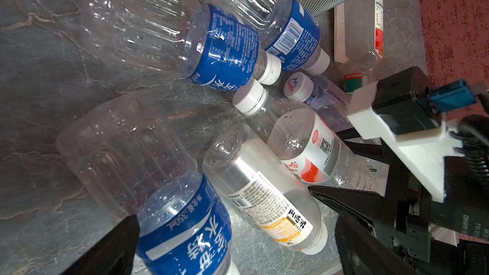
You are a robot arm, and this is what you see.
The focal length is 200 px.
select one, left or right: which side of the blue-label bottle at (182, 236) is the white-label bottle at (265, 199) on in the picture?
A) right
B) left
A
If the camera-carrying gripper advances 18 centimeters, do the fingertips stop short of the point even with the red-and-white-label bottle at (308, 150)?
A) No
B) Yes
A
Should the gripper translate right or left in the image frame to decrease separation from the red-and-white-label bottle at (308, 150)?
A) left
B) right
B
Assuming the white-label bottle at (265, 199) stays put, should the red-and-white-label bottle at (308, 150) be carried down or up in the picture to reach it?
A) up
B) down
B
